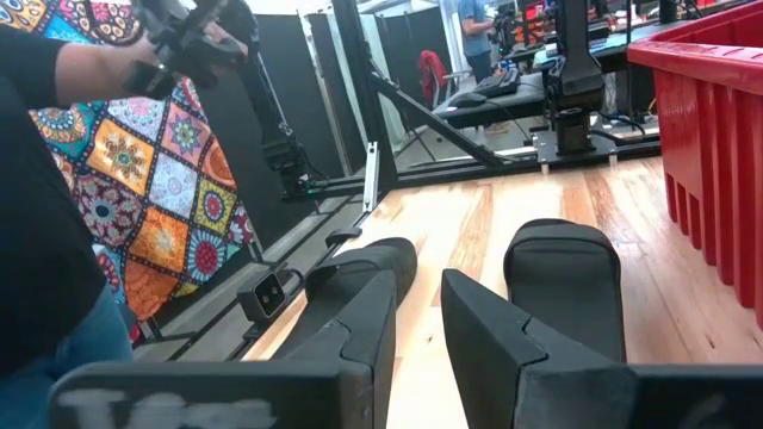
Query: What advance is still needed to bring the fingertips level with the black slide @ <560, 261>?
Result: Estimated 223 mm.
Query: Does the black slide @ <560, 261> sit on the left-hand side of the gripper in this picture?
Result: No
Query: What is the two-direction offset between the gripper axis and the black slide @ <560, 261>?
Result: It's 153 mm right and 109 mm down.
